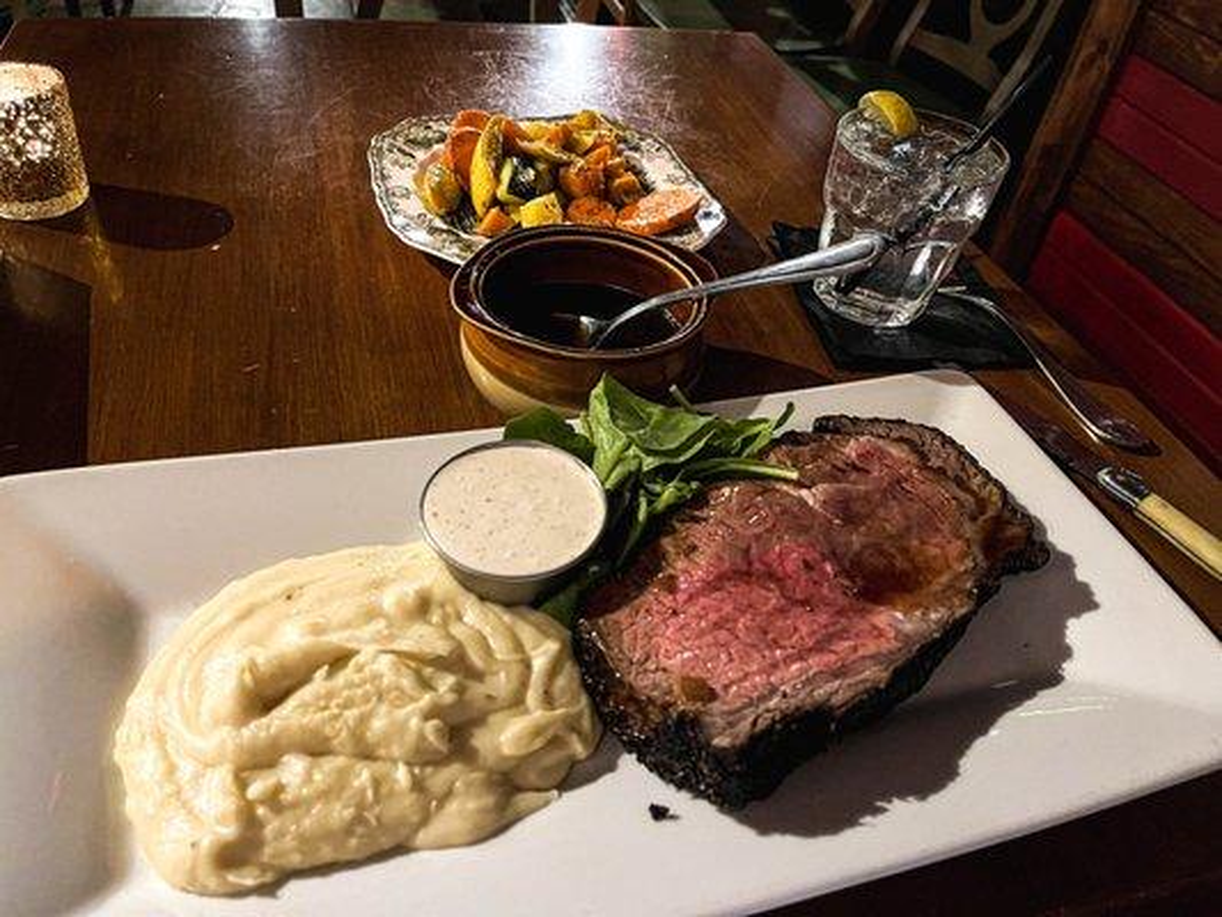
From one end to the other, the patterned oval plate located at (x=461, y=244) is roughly 6.0 in.
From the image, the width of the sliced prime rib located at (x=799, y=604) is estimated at 3.4 in.
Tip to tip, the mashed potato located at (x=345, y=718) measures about 5.2 in.
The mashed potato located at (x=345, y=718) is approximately 3.4 in in width.
